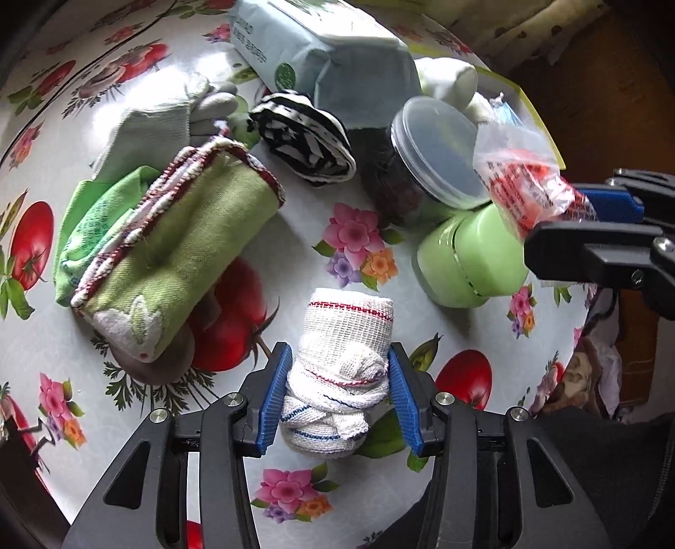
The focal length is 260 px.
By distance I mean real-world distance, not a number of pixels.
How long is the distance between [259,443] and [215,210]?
0.10 m

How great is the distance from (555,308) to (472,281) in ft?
0.72

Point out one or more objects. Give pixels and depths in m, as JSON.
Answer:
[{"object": "striped sock", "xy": [304, 144], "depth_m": 0.125}, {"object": "green soap case", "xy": [468, 262], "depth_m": 0.119}, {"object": "rolled white rag", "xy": [344, 368], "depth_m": 0.093}, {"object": "flowered tablecloth", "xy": [295, 220], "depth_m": 0.147}]

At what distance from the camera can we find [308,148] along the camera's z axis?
0.13 metres

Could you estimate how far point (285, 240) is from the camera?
0.14 metres

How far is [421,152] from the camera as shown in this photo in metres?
0.11

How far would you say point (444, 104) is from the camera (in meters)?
0.12

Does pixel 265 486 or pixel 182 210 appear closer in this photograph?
pixel 182 210

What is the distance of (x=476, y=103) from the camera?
166 mm

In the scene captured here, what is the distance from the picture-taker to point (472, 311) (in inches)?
7.08

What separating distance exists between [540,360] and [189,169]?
13.10 inches

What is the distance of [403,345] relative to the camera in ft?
0.52

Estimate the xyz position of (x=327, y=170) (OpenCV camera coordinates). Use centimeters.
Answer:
(-0.5, -6.4, 13.8)

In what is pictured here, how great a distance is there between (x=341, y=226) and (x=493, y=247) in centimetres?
8.9

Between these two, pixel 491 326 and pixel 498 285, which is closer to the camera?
pixel 498 285

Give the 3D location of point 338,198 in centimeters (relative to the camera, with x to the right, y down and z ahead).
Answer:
(0.1, -5.3, 15.7)

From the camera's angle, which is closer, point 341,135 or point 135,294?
point 135,294

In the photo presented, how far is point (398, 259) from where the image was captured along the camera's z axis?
165mm
